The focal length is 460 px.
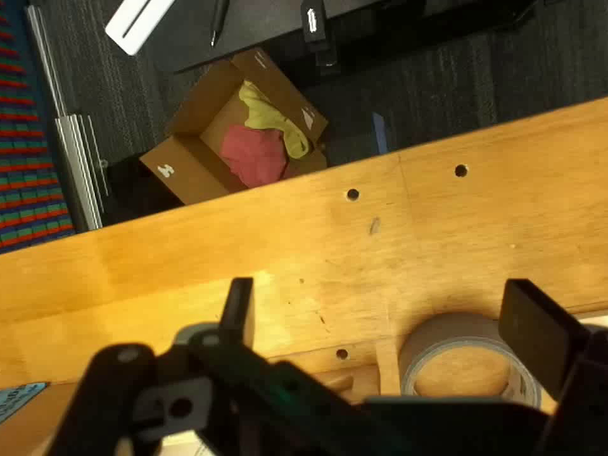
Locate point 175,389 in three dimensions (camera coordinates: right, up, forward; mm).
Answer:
(-31, -38, 110)

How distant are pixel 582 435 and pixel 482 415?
0.063ft

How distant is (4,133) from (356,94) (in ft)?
3.02

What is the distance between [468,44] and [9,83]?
1.20 m

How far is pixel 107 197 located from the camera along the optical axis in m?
1.41

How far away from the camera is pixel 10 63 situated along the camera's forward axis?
49.24 inches

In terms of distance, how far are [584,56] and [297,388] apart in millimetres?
1276

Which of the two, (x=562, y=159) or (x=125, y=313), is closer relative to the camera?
(x=562, y=159)

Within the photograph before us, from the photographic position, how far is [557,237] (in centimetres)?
34.2

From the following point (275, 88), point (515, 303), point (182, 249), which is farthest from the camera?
point (275, 88)

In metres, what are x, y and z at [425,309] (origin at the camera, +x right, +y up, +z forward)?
(0.096, -0.064, 0.370)

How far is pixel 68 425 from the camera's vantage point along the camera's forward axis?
8.5 cm

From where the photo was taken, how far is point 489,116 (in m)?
1.16

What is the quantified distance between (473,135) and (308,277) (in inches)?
6.57

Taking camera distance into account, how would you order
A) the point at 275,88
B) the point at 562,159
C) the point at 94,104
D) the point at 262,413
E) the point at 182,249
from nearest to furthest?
the point at 262,413, the point at 562,159, the point at 182,249, the point at 275,88, the point at 94,104

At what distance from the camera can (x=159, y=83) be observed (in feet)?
4.31

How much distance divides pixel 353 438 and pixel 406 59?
47.67 inches

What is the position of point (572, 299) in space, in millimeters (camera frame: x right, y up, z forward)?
(198, -53, 348)

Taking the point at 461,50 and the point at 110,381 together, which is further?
the point at 461,50

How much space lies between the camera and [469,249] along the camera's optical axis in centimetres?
35.5

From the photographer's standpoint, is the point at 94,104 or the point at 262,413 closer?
the point at 262,413

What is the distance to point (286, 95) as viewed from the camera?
1.11 meters

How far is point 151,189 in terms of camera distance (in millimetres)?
1376
